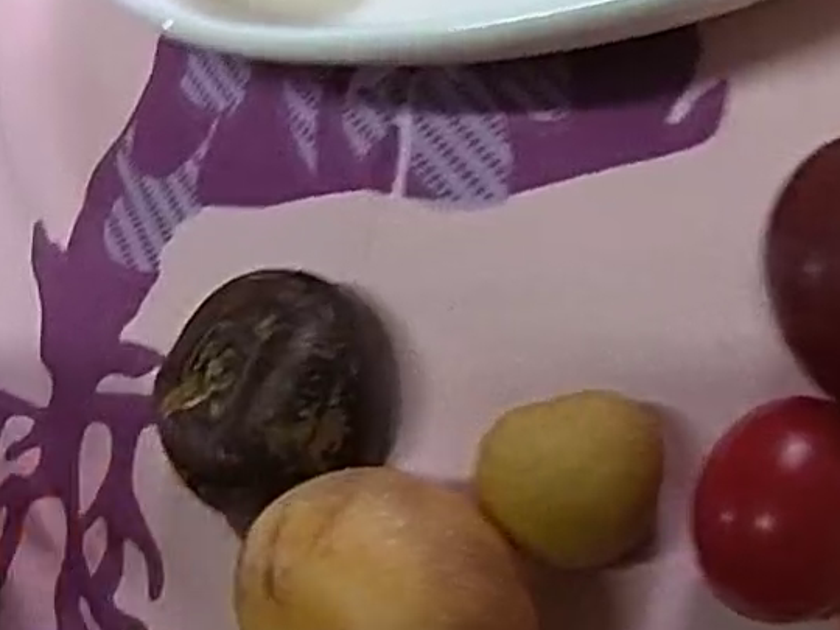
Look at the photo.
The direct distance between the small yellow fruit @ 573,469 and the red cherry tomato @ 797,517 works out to 3 centimetres.
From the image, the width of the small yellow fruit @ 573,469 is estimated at 3 centimetres.
